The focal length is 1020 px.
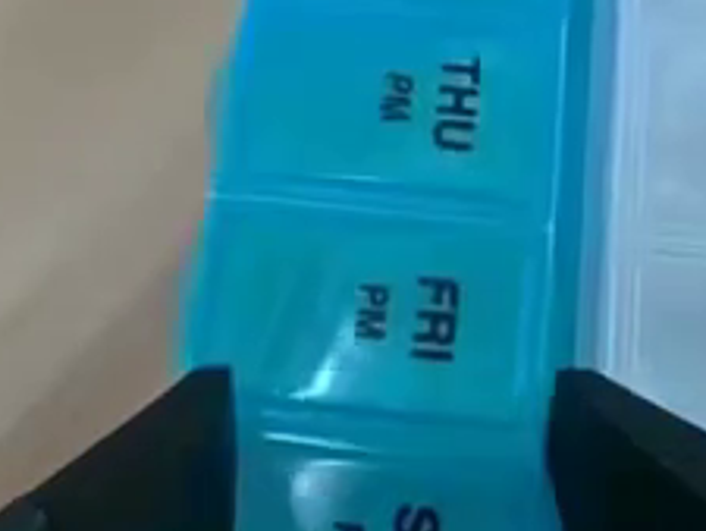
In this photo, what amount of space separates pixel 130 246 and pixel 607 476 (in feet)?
0.266

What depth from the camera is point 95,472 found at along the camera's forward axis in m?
0.080

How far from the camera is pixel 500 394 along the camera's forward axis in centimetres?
10.0

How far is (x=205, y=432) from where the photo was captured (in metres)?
0.089

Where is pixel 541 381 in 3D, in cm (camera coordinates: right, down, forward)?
(1.8, 1.1, 10.1)

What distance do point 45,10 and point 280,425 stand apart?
0.295 feet

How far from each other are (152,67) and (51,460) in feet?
0.197

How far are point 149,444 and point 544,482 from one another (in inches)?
1.51

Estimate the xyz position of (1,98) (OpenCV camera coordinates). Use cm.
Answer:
(-5.4, -2.6, 15.4)

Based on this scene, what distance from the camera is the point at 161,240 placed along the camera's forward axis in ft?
0.482

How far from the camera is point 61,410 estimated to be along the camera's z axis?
5.55 inches

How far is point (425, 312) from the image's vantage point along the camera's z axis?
103 mm

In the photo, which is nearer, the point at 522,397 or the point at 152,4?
the point at 522,397

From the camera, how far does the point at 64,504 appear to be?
0.074m

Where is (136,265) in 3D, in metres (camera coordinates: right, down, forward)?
(-0.031, 0.000, 0.146)

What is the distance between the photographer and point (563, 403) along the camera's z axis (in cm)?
10.2

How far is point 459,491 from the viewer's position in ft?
0.323

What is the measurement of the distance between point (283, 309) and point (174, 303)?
0.149ft

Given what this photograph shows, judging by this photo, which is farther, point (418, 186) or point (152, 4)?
point (152, 4)

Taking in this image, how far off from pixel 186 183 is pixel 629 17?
6.8cm

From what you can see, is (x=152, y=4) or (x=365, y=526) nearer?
(x=365, y=526)
